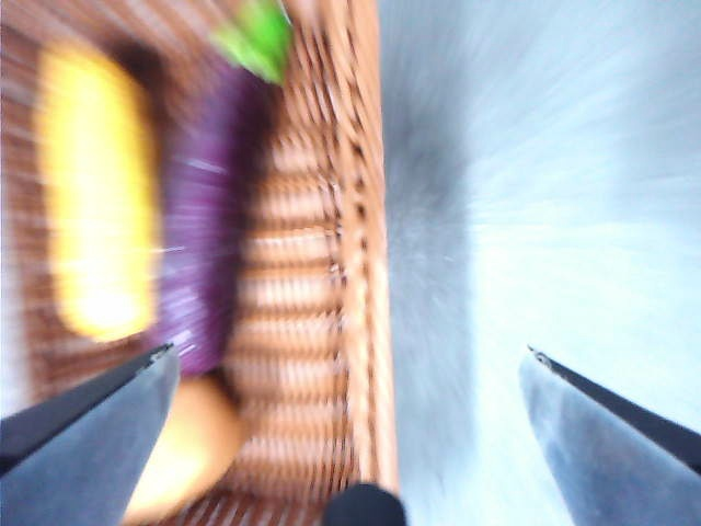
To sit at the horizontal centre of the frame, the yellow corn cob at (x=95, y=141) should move right.
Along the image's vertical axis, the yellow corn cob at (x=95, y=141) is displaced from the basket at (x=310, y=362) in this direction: up.
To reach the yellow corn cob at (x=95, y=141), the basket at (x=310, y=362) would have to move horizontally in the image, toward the left.
